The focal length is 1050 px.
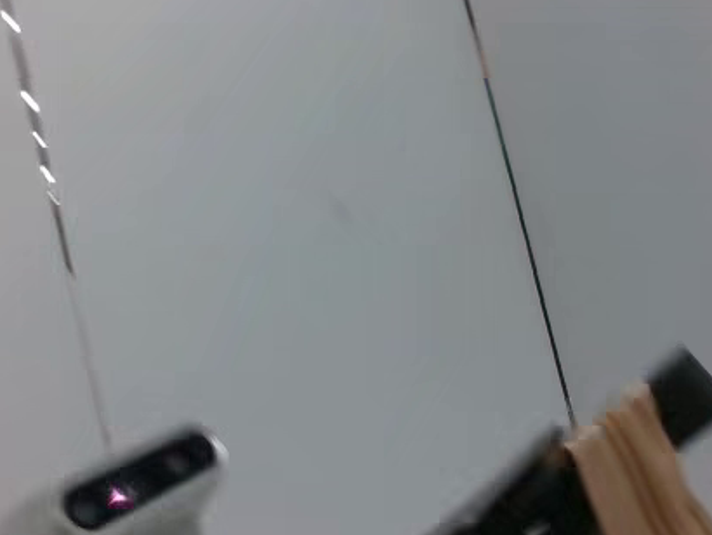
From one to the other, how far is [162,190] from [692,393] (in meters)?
0.69

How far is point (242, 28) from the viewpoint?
91.1 cm

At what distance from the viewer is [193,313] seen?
2.879 ft

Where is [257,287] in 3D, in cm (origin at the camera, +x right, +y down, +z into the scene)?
(-8.3, 1.7, 89.3)

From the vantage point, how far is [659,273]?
772 mm

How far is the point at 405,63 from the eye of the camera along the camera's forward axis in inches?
37.27

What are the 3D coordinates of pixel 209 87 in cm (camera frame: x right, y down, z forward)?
(-12.5, -15.4, 89.9)

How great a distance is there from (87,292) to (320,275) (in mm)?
192

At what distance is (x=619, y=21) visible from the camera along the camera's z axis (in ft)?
2.46

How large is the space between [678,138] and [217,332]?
0.40m

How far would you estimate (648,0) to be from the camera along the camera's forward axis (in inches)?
28.15

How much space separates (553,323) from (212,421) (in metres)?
0.31

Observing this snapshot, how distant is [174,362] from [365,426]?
0.560 ft

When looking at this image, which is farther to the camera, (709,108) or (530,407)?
(530,407)

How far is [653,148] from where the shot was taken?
746 millimetres

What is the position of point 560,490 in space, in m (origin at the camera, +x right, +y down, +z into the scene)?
(0.043, 0.047, 0.226)

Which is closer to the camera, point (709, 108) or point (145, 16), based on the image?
point (709, 108)

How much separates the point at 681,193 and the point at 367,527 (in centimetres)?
38.6

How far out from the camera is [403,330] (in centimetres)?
92.3

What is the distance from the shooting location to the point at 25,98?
2.820 ft
